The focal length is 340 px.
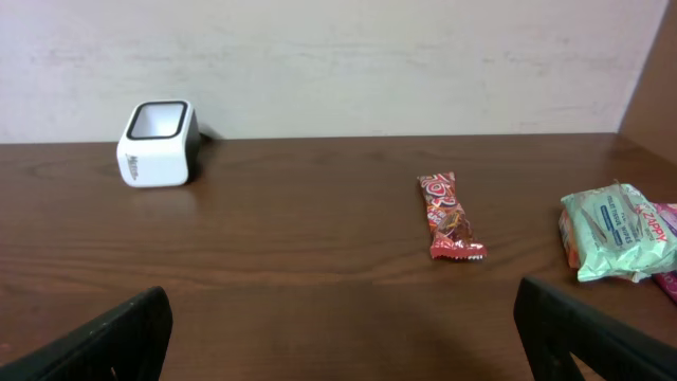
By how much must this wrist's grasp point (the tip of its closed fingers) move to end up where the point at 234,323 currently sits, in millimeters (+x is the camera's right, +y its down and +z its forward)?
(-83, 76, 189)

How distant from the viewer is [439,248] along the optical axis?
340 millimetres

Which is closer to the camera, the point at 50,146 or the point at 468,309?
the point at 468,309

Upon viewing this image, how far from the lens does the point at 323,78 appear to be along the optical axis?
0.557 meters

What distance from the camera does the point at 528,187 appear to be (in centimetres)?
46.0

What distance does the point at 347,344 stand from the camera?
266mm

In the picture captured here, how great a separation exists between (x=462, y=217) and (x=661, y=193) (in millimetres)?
307

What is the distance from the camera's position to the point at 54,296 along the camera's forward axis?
0.309 metres

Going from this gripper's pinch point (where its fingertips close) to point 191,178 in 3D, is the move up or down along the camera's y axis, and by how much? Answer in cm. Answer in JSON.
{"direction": "up", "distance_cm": 5.0}

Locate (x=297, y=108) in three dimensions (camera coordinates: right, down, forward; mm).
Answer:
(-63, -136, 581)

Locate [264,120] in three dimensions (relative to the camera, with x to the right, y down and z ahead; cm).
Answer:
(-12.1, -11.8, 58.9)

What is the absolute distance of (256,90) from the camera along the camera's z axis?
562 mm

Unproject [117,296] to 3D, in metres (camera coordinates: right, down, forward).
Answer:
(-0.197, 0.097, 0.308)

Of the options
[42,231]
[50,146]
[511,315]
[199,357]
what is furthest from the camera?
[50,146]

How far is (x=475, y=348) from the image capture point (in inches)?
10.30

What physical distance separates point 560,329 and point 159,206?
1.461 ft

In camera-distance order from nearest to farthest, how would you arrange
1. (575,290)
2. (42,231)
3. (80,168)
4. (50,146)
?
1. (575,290)
2. (42,231)
3. (80,168)
4. (50,146)

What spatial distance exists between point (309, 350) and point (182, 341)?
0.333 feet

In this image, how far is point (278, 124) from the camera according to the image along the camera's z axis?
59.5 cm

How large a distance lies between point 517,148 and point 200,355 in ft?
1.794

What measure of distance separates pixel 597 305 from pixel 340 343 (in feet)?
0.742

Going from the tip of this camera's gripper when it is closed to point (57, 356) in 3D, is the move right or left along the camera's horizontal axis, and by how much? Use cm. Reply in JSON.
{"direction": "left", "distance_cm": 5.1}

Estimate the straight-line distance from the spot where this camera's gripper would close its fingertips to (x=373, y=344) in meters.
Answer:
0.194

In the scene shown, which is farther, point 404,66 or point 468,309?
point 404,66

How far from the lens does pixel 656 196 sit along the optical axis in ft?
1.456

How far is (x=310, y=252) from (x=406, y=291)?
10.5 cm
